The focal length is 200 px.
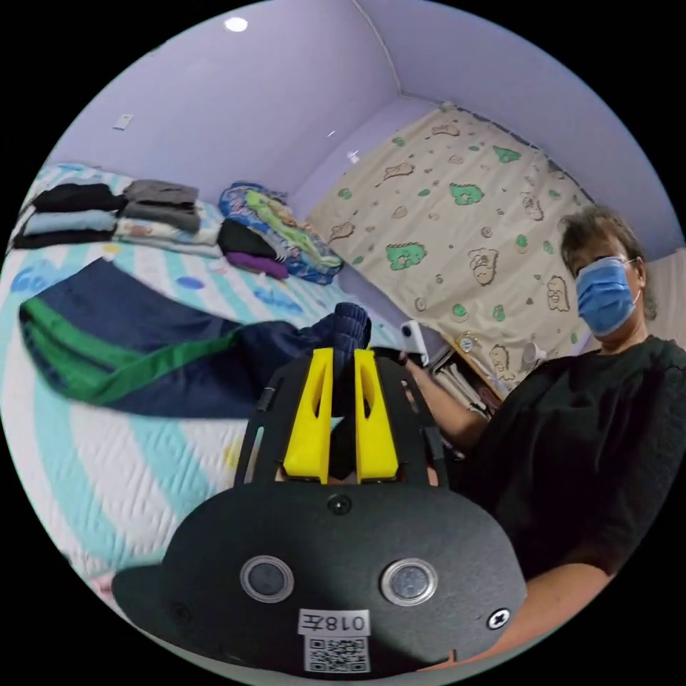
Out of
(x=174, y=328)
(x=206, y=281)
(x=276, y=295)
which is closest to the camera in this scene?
(x=174, y=328)

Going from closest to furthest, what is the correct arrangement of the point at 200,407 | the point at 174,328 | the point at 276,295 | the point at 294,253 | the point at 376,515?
the point at 376,515
the point at 200,407
the point at 174,328
the point at 276,295
the point at 294,253

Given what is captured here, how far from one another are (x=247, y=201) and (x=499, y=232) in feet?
6.259

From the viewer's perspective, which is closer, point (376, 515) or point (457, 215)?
point (376, 515)

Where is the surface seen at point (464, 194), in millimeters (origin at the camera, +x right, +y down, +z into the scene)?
(920, -1174, 1104)

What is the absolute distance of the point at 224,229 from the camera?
71.8 centimetres

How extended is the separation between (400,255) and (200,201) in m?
1.668

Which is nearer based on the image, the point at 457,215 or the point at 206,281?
the point at 206,281

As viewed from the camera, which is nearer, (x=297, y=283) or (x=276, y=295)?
(x=276, y=295)

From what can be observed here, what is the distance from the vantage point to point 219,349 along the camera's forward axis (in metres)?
0.333

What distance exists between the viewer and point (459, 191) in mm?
1109

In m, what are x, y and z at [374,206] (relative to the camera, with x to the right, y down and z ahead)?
(0.239, -1.125, 1.365)

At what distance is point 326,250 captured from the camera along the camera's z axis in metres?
1.491

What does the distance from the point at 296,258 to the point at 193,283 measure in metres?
0.764

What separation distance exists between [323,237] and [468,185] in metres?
1.301

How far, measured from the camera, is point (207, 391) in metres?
0.271

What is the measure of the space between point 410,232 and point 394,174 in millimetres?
606

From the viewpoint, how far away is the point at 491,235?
3.566ft

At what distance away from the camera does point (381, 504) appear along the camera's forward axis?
0.046 meters

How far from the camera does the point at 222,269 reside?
2.118 ft

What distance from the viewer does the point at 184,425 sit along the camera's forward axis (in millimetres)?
212

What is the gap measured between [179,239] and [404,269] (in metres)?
1.329

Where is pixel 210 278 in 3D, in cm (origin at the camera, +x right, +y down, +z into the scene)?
(-43.9, -22.7, 54.8)
